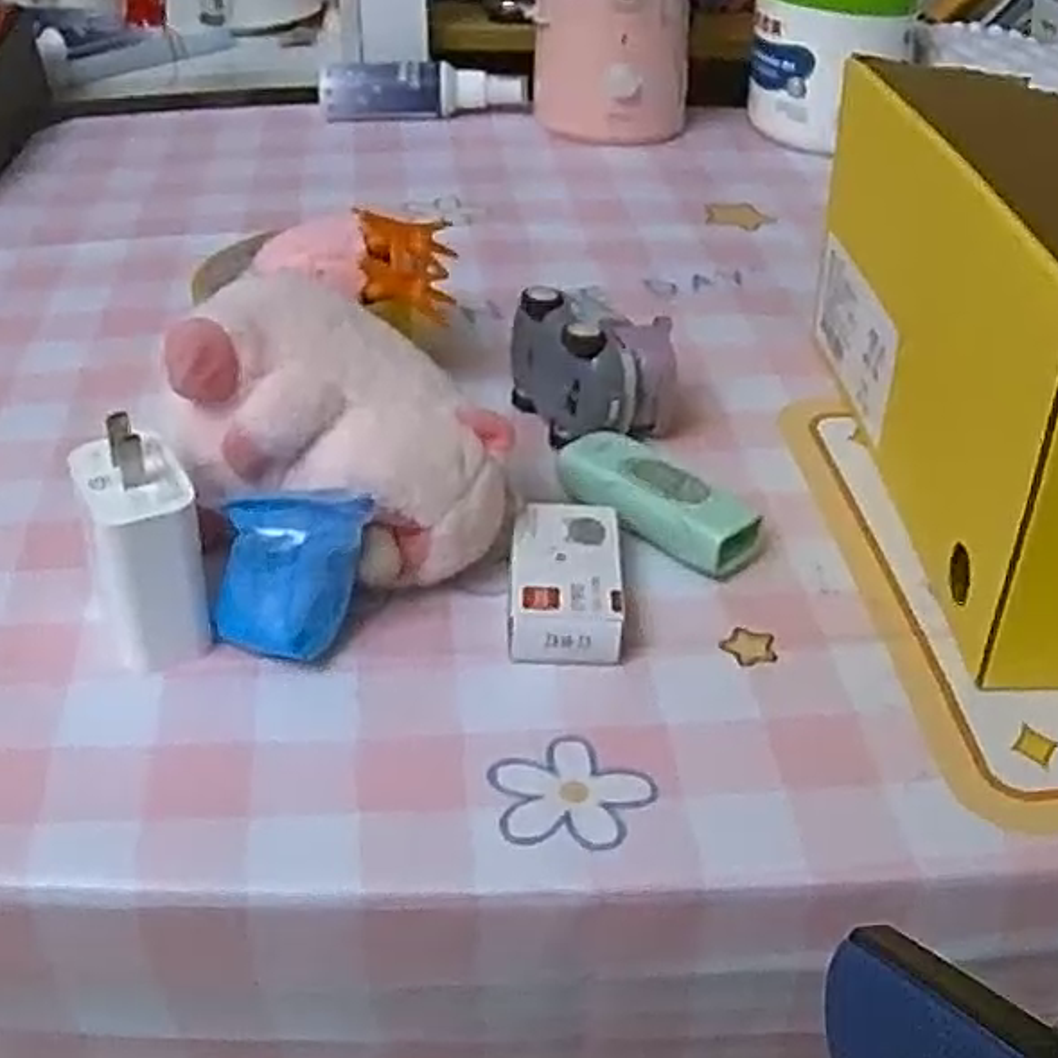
Input: If two balls were rolled at equal speed straight from the camera, one to the spray bottle at pixel column 421, row 90 and one to the orange clip, which object would be hit first, the spray bottle at pixel column 421, row 90 or the orange clip?
Output: the orange clip
Input: If both were identical tools, which would look smaller to this wrist camera, the spray bottle at pixel column 421, row 90 or the grey toy?
Output: the spray bottle
Input: True or false: from the camera, it is false that the white charger is right of the pink plush pig?
Output: true
Input: Which direction would be a mistaken instruction for sliding from the grey toy over to the pink plush pig in this image, left or right?
Output: right
Input: Viewed from the camera, which direction does the white charger move if it trades places with the spray bottle at pixel column 421, row 90: right or left?
Output: right
